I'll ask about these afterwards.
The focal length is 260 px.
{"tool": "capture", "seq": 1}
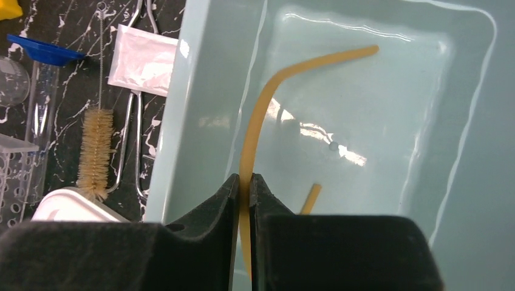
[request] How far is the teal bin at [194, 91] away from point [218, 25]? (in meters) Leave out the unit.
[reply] 0.040
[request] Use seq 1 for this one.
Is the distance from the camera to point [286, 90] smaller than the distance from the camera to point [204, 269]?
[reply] no
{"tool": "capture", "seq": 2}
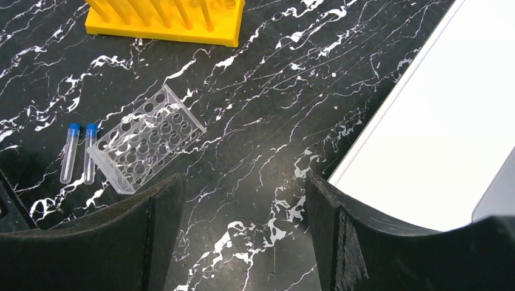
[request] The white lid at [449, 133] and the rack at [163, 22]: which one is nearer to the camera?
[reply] white lid
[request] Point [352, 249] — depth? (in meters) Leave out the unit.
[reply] 0.077
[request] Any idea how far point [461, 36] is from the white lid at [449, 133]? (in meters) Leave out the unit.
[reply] 0.084
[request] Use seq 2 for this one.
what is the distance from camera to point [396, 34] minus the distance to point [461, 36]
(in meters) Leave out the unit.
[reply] 0.169
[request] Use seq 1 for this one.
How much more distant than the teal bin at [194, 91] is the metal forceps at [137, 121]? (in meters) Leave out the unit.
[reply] 0.148
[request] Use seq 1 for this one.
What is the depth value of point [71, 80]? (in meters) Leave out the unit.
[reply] 0.280
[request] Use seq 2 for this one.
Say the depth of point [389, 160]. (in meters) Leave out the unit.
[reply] 0.193
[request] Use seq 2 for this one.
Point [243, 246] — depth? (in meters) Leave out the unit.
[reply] 0.333
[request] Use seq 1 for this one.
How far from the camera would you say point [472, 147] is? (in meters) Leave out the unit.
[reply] 0.197
